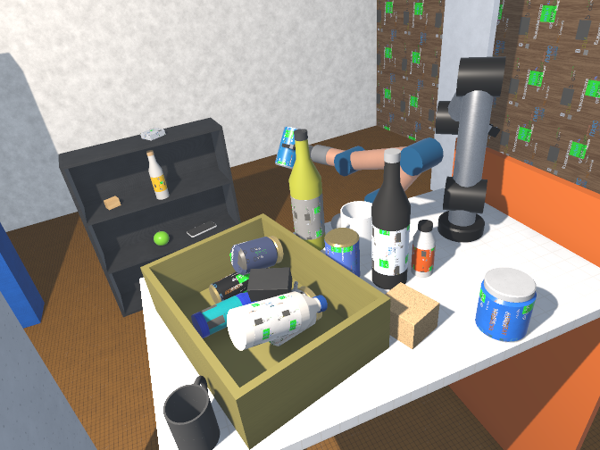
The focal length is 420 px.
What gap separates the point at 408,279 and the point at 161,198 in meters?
1.40

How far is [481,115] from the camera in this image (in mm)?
919

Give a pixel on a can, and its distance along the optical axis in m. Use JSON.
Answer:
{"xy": [344, 248], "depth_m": 0.870}

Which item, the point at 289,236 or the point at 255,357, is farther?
the point at 289,236

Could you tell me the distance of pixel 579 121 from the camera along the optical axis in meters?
2.45

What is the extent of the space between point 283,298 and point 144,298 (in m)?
0.41

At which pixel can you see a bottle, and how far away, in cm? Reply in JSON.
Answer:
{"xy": [423, 250], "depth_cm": 88.8}

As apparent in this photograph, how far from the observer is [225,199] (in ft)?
7.56

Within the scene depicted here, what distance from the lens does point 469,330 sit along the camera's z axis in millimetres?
788

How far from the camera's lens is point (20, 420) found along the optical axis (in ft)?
2.75

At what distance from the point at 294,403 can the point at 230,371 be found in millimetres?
152

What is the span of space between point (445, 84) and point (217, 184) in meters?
1.51

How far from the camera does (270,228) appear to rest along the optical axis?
0.96m

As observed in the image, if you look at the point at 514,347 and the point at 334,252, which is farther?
the point at 334,252

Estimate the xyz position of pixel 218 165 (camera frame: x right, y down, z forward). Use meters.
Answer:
(-0.431, -0.312, 2.198)

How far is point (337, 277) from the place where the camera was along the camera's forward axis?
31.38 inches

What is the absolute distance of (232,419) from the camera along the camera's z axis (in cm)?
64.5

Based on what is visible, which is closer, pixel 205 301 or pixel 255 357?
pixel 255 357

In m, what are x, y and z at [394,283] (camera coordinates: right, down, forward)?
(0.199, 0.124, 0.892)
